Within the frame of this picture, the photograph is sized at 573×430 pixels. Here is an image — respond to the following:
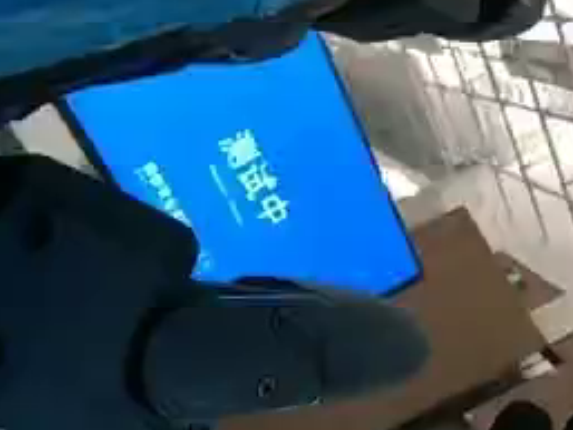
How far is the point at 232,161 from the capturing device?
1200 mm

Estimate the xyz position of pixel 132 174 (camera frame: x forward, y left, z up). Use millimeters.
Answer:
(1171, 199, 52)

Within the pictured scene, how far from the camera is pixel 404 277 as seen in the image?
1.32 metres

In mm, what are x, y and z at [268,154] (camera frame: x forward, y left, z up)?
(1210, 22, 82)

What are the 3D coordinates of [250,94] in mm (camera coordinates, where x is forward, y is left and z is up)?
(1176, 45, 159)

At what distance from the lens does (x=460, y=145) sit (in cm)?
564.7

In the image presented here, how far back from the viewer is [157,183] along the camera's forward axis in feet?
3.88

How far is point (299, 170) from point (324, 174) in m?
0.04

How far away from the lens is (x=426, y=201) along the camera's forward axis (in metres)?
5.55

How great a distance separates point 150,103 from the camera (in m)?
1.15

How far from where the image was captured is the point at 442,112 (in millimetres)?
5582

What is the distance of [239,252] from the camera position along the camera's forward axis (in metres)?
1.25

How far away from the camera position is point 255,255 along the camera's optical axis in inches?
49.37
